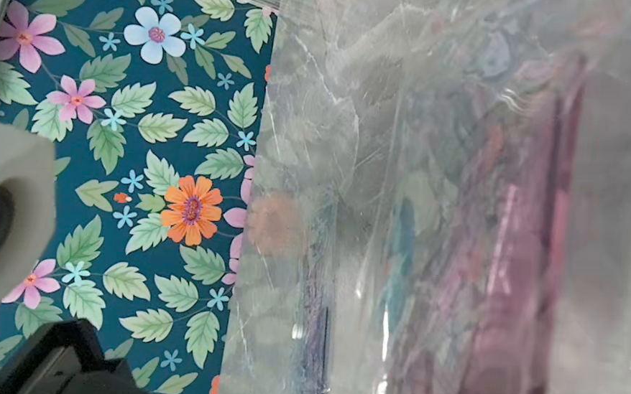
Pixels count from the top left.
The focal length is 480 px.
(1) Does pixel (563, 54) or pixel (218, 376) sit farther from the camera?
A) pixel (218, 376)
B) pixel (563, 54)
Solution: A
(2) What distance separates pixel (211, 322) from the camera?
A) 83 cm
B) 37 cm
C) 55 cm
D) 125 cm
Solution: A
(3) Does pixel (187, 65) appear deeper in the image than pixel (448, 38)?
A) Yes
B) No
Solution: A
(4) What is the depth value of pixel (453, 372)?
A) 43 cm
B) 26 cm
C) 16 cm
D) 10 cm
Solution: B
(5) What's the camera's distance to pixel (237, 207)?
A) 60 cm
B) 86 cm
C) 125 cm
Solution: B
